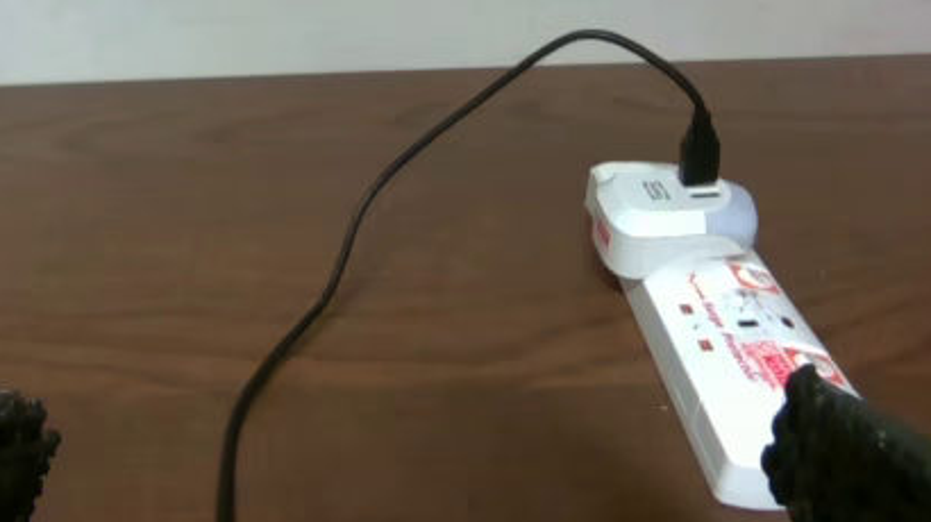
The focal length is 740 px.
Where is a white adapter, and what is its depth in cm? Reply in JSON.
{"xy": [730, 337], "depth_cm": 30.0}
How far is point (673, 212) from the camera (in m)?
0.327
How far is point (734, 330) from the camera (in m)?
0.304
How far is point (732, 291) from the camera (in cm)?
32.4
